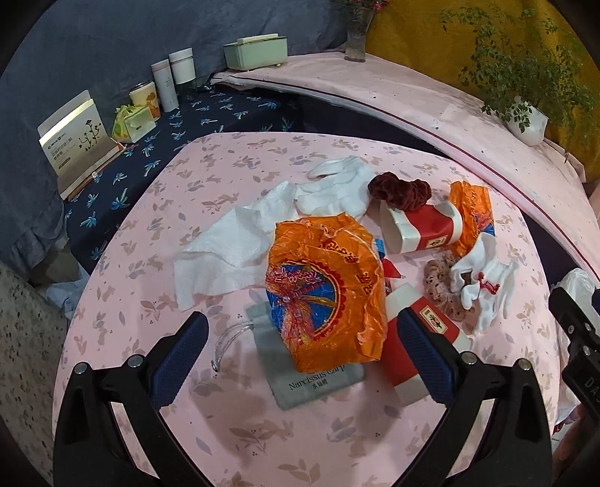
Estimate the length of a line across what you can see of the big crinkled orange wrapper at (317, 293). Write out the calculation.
True size: about 9.0 cm
Edge pixels: (269, 304), (384, 280)
Size in pixels = sqrt((384 - 269)^2 + (304 - 280)^2) = 117 px
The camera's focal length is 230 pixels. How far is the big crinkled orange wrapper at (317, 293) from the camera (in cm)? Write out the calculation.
Depth = focal length * true size / size in pixels = 230 * 9.0 / 117 = 17.7 cm
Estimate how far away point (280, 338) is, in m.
0.184
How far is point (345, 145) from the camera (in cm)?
35.5
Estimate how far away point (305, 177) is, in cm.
30.5
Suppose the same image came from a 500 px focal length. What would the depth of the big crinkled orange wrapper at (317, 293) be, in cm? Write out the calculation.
Depth = focal length * true size / size in pixels = 500 * 9.0 / 117 = 38.5 cm
